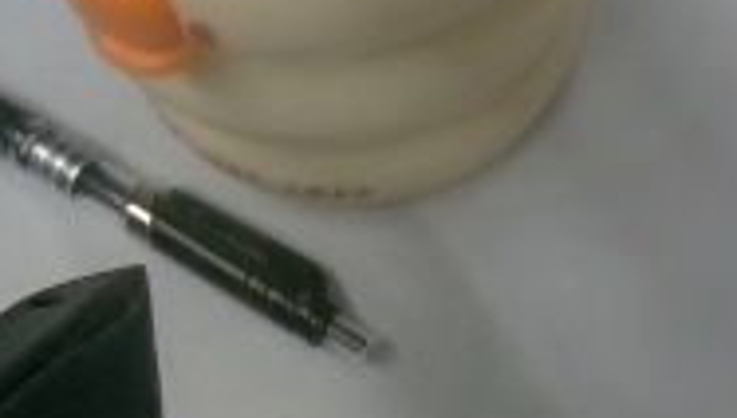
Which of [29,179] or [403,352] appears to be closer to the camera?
[403,352]

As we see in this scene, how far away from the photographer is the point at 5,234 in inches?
8.14

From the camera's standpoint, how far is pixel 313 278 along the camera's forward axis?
7.42 inches

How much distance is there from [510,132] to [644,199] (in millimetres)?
37

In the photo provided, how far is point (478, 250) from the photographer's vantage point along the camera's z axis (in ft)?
0.63

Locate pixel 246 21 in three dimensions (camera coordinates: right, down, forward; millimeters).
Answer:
(-15, -24, 116)

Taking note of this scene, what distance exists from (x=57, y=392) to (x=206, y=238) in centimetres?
11.8

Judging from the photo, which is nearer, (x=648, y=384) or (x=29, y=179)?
(x=648, y=384)

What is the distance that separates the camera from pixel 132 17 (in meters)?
0.12

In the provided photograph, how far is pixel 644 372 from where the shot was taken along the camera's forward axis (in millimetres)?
178

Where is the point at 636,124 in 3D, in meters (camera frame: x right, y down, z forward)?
(0.063, -0.020, 0.196)

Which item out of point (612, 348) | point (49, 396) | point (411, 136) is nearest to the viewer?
point (49, 396)

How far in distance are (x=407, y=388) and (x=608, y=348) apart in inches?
1.75

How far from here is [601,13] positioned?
0.21 metres

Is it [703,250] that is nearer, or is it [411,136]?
[411,136]

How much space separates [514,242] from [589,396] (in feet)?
0.12

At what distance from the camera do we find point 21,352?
0.245 feet

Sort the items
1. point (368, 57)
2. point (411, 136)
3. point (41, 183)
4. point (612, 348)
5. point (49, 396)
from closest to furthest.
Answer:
point (49, 396)
point (368, 57)
point (411, 136)
point (612, 348)
point (41, 183)

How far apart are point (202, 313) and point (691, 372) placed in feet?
0.35

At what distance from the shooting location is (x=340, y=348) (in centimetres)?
18.8

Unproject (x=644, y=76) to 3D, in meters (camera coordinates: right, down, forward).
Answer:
(0.066, -0.031, 0.199)

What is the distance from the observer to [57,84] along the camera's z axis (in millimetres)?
218

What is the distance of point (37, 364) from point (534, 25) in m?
0.10
